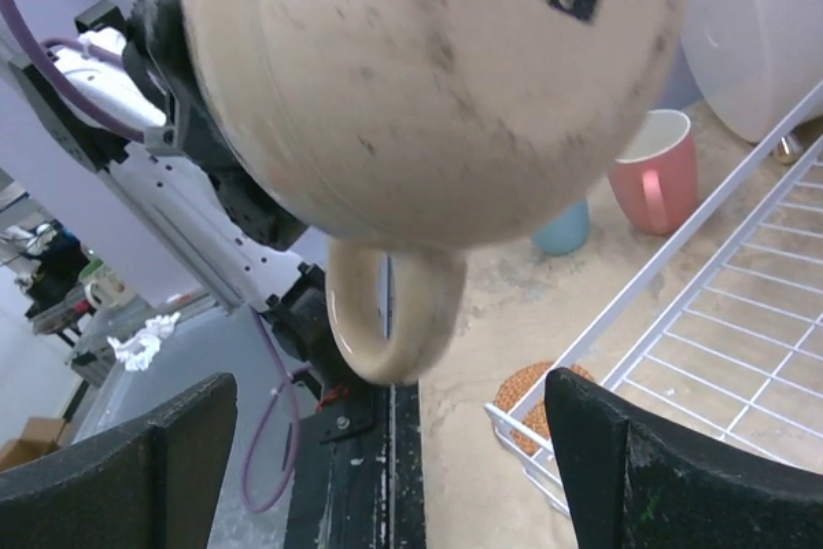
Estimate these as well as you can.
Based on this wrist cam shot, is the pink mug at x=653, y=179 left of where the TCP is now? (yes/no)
no
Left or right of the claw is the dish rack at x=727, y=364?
right
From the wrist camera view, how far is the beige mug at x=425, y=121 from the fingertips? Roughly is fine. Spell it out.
eight centimetres
